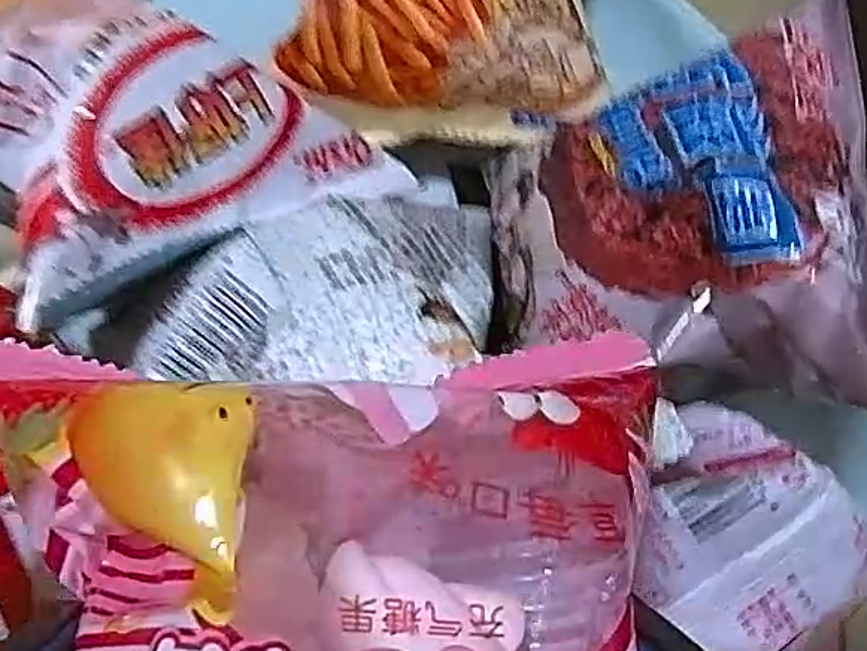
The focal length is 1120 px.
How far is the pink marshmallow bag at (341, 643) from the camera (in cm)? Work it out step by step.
True span ≈ 6.4 cm
Opposite edges: (75, 646), (632, 640)
Span in pixels = sqrt((632 - 75)^2 + (646 - 640)^2) = 557 px
Depth = focal length * true span / span in pixels = 1120 * 6.4 / 557 = 12.9 cm
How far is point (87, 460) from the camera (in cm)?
13.4
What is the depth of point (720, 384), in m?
0.238
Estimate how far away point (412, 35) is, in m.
0.287
